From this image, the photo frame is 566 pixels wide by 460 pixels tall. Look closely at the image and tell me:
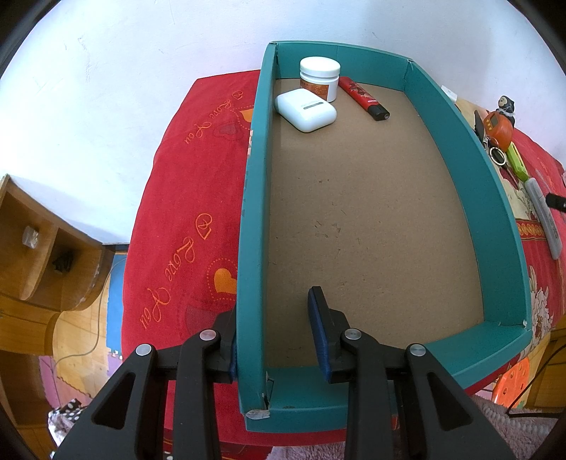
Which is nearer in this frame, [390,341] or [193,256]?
[390,341]

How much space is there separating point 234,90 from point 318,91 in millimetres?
134

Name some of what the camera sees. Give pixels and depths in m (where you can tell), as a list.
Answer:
- teal tray [495, 198]
- teal box [252, 219]: 0.092 m

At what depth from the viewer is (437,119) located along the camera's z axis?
0.162 metres

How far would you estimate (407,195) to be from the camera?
15.1 centimetres

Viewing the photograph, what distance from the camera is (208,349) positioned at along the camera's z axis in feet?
0.221

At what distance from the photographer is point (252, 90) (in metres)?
0.242

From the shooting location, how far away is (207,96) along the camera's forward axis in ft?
0.814

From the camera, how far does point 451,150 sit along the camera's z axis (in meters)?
0.153

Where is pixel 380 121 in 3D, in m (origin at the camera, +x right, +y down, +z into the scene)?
(0.104, -0.121, 0.185)

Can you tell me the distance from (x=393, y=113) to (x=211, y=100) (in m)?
0.232

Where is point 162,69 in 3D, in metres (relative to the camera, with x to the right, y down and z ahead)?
(-0.207, -0.292, 0.249)

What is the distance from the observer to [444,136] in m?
0.158

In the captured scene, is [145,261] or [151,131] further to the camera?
[151,131]

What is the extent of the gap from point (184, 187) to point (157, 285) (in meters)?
0.094

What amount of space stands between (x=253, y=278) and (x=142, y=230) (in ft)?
0.496

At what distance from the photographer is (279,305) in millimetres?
123

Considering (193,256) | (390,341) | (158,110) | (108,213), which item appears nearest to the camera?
(390,341)
